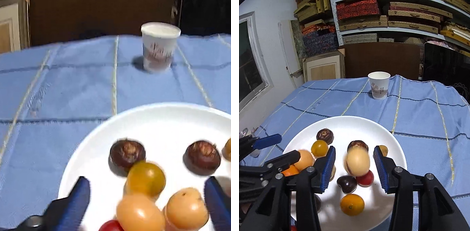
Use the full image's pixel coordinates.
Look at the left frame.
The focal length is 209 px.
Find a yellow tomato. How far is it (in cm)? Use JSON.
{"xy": [145, 178], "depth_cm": 18.3}
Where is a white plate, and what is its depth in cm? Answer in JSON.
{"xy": [159, 121], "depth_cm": 26.1}
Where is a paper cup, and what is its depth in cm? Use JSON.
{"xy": [160, 47], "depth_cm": 35.0}
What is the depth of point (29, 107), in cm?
29.6
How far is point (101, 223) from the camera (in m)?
0.18
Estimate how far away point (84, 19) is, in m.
1.01
